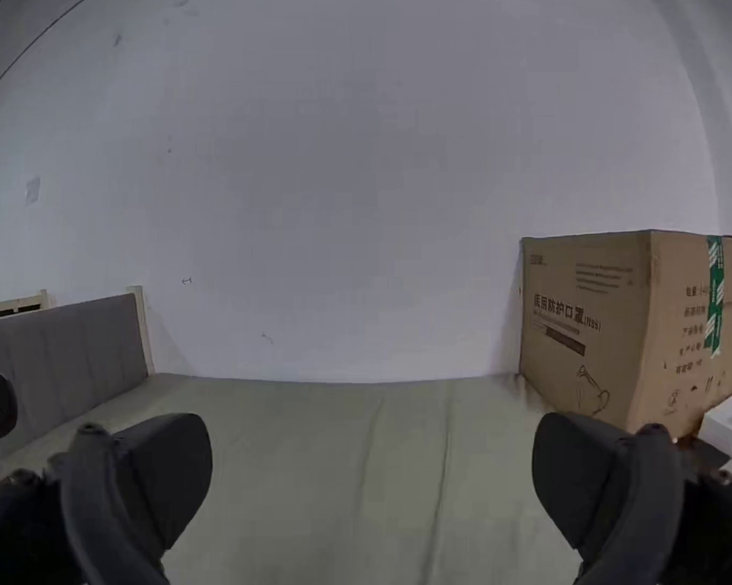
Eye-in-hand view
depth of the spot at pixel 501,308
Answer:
101.8 cm
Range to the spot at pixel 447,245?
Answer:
100.2 cm
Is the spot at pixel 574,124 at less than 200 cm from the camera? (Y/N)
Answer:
Y
